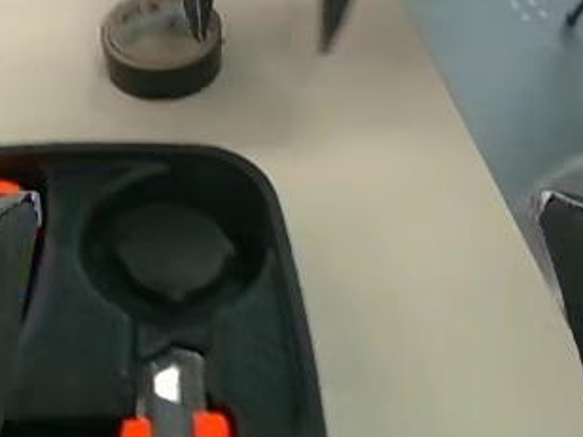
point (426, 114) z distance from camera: 29.8 centimeters
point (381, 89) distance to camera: 30.5 centimeters
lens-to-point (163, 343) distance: 21.2 centimeters
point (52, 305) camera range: 21.2 centimeters
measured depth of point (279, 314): 21.5 centimeters
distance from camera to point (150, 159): 24.5 centimeters
